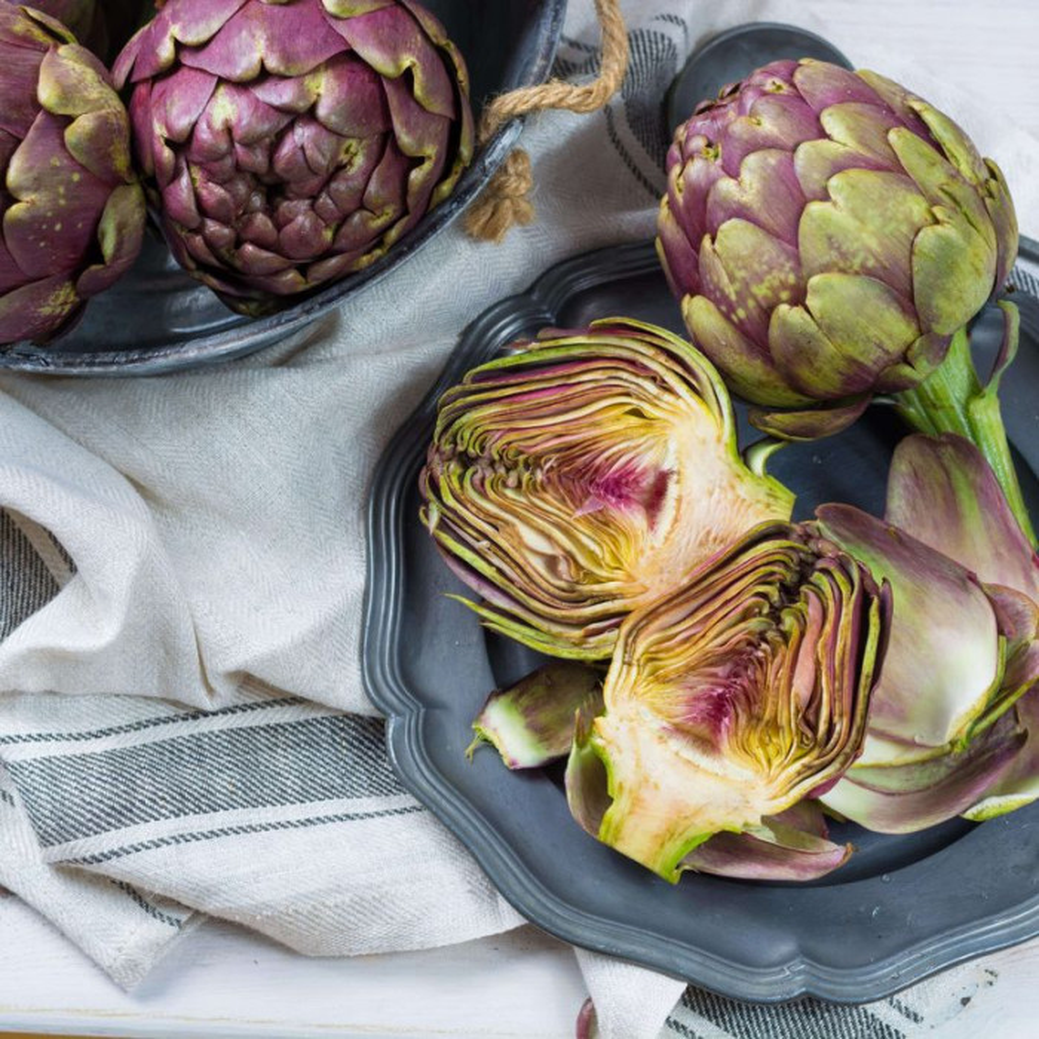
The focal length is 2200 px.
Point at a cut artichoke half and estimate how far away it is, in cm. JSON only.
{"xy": [588, 483], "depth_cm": 59.4}
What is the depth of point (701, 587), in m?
0.573
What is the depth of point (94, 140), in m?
0.538
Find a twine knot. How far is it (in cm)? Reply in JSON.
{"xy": [503, 201], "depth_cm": 60.0}
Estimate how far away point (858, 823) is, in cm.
60.1
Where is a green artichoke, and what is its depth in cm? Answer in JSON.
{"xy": [840, 251], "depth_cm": 55.8}
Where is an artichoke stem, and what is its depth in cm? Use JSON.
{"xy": [968, 411], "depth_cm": 59.8}
